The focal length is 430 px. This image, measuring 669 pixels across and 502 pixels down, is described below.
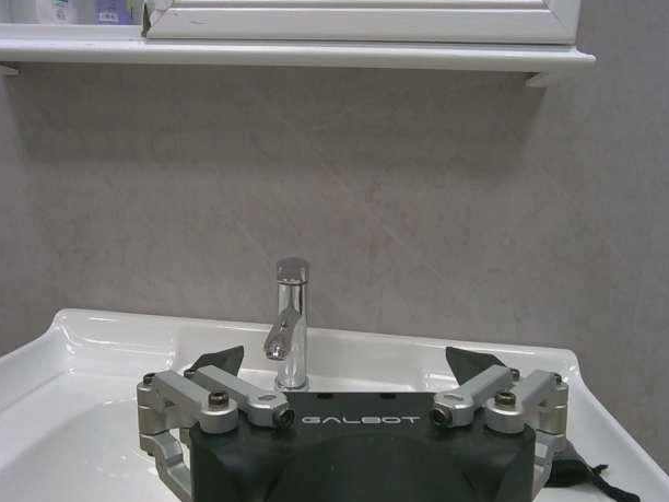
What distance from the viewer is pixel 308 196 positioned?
597mm

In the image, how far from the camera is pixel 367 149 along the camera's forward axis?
0.576m

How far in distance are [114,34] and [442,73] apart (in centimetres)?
39.7

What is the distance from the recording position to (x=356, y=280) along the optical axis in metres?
0.614

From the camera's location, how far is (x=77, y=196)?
63.2 centimetres

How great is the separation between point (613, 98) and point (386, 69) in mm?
284

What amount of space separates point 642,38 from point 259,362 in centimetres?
64.4

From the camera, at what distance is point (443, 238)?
0.590 meters

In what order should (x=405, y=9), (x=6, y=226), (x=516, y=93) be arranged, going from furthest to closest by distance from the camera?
(x=6, y=226)
(x=516, y=93)
(x=405, y=9)

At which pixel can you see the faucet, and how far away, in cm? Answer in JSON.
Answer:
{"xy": [289, 325], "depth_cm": 51.2}

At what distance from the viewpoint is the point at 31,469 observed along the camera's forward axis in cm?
42.8

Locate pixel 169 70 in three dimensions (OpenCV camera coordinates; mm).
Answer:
(-227, -249, 582)

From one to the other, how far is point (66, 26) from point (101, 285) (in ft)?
1.193

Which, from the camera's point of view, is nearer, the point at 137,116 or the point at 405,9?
the point at 405,9

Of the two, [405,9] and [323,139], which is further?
[323,139]

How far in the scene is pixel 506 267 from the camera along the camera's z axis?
58.9 cm

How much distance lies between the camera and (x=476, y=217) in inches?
22.82

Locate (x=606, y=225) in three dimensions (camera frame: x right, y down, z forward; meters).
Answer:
(0.358, -0.033, 0.565)
